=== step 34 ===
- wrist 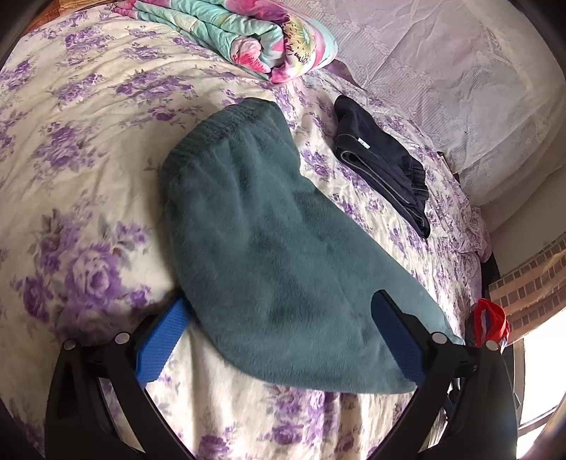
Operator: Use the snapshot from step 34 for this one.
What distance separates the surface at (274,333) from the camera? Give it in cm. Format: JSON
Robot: {"answer_cm": 10.4}
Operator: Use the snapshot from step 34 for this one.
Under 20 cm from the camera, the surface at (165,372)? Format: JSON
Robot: {"answer": true}
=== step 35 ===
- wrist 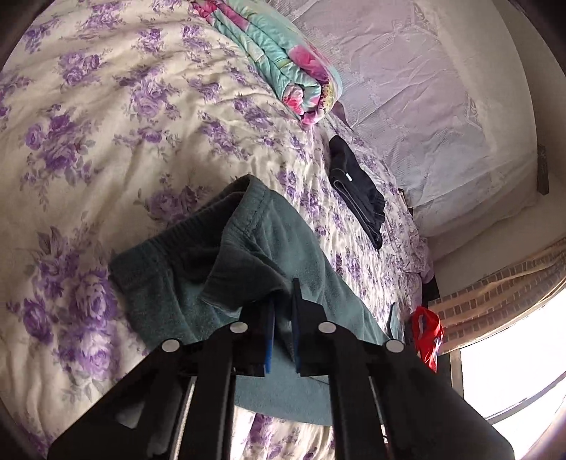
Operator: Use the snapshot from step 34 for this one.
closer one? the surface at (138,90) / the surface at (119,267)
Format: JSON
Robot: {"answer": "surface at (119,267)"}
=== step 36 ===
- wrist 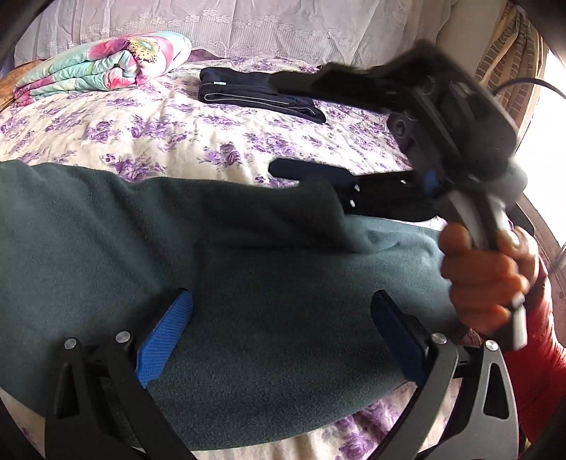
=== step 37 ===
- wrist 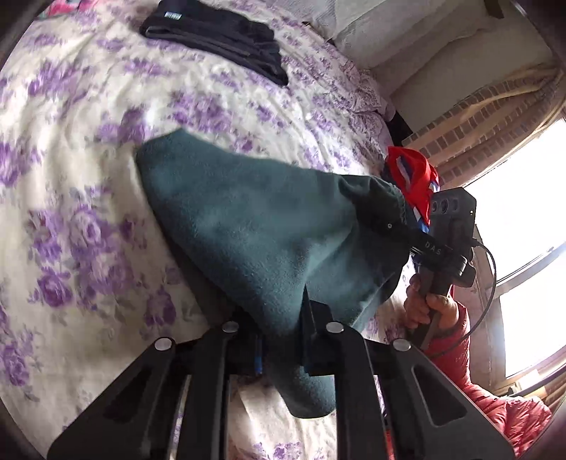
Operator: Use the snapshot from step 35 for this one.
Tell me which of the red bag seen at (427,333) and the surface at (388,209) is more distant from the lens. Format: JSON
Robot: {"answer": "surface at (388,209)"}
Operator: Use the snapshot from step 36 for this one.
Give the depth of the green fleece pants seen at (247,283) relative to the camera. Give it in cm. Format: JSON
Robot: {"answer_cm": 11.7}
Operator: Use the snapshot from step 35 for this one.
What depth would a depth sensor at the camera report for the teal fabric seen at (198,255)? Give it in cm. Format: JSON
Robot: {"answer_cm": 11.5}
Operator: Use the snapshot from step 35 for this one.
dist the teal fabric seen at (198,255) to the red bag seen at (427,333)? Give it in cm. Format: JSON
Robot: {"answer_cm": 77.3}
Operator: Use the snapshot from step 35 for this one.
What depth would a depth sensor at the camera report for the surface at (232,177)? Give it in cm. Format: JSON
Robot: {"answer_cm": 18.3}
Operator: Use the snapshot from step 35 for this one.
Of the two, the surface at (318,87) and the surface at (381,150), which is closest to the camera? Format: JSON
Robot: {"answer": "surface at (318,87)"}
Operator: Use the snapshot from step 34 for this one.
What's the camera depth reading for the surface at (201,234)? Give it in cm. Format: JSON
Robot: {"answer_cm": 8.8}
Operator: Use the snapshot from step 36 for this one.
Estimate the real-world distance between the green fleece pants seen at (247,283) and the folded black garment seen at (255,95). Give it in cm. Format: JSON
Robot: {"answer_cm": 38.2}
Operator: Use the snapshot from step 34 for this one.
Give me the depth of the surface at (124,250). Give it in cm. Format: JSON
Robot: {"answer_cm": 7.8}
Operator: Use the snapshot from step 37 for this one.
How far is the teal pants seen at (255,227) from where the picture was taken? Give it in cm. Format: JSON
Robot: {"answer_cm": 11.6}
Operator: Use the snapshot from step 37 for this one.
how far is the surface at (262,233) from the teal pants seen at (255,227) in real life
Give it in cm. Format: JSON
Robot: {"answer_cm": 0.5}
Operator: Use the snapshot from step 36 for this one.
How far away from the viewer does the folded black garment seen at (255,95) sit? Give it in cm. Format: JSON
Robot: {"answer_cm": 36.1}
